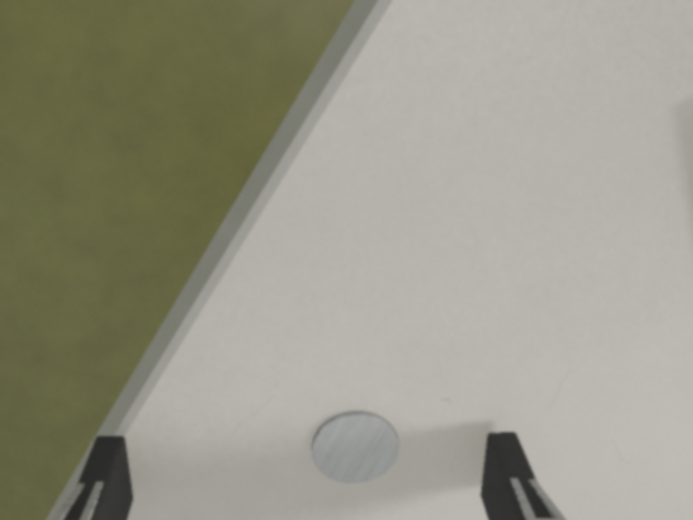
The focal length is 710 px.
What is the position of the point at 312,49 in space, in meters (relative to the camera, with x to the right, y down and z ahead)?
(-0.043, -0.262, 0.879)

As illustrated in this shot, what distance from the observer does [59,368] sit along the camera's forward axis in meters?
1.05

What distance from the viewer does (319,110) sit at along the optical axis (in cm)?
14.0

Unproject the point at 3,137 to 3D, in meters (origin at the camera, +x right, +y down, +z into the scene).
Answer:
(-0.443, -0.159, 0.888)

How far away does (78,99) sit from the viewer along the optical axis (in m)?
0.88

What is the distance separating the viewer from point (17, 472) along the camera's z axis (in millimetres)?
1127

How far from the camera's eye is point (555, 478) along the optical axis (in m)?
0.19

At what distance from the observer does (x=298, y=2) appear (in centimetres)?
85.2

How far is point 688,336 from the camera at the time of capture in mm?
171

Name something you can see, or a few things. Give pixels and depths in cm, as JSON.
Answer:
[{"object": "coin", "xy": [354, 447], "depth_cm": 17.4}]

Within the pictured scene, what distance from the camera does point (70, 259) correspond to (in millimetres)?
972
